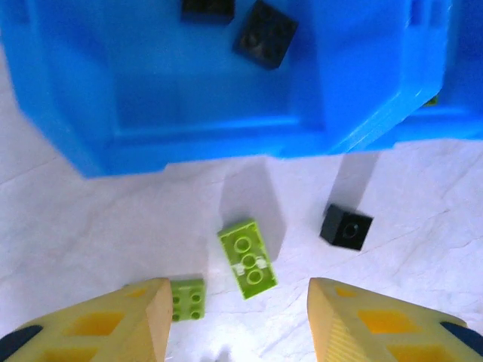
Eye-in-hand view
In the image, the sideways direction toward the black cube at (346, 227) for the gripper is right.
If the robot picked up the black cube at (346, 227), it would carry it to the lime brick at (247, 259) by moving it to the left in the frame.
